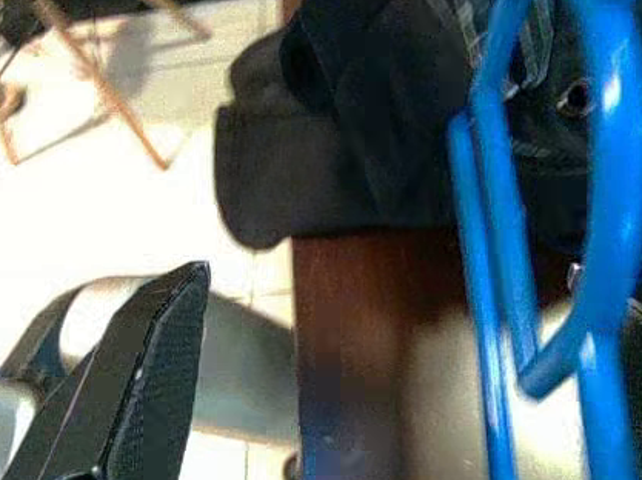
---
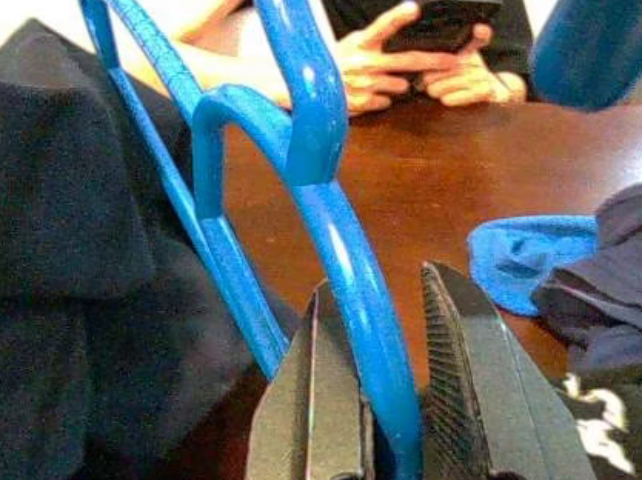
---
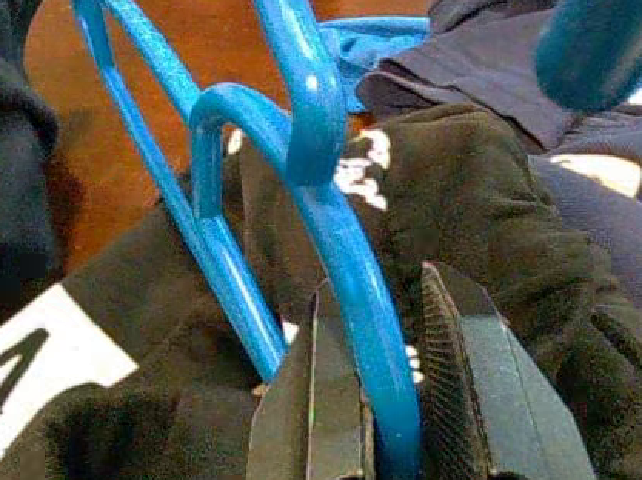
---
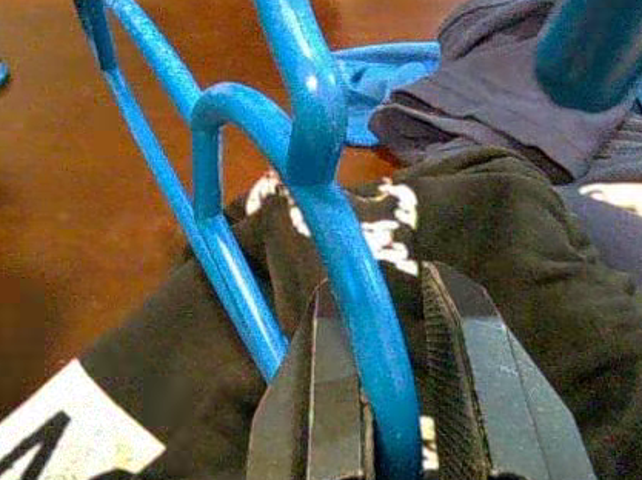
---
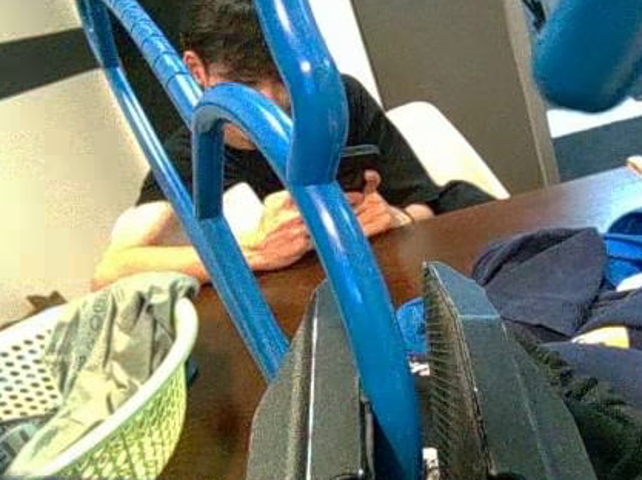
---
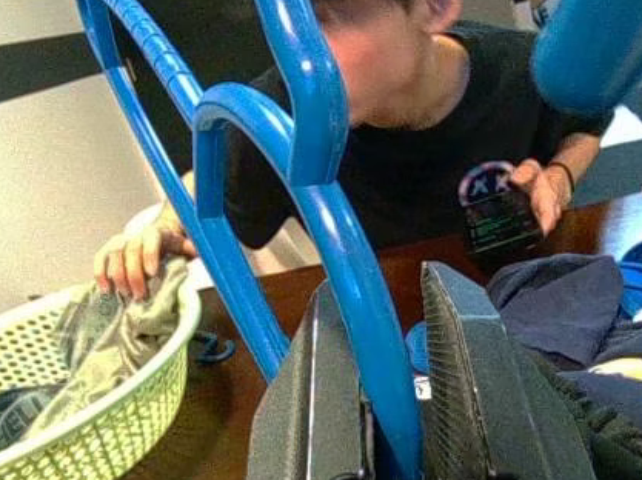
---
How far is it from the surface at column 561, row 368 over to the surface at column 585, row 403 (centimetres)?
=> 9.6 cm
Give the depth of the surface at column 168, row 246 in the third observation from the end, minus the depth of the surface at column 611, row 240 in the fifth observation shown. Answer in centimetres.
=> -19.8 cm
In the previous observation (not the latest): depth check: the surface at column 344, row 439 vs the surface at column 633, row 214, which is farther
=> the surface at column 633, row 214
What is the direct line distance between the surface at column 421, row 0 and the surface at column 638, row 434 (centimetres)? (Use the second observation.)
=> 40.0 cm
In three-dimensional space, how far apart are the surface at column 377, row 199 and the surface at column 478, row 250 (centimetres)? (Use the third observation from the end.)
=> 2.8 cm
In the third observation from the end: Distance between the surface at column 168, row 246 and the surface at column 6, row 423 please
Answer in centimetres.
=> 12.0 cm
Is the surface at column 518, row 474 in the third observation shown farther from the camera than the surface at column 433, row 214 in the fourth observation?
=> no
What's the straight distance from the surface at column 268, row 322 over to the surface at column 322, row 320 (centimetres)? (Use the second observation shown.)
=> 5.4 cm
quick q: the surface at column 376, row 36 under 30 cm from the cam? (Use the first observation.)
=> yes
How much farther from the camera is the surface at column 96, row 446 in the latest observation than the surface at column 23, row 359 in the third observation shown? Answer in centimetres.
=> 29.4 cm
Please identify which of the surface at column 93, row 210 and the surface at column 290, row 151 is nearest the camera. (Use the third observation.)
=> the surface at column 290, row 151
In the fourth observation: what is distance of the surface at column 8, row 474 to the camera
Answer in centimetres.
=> 18.0 cm
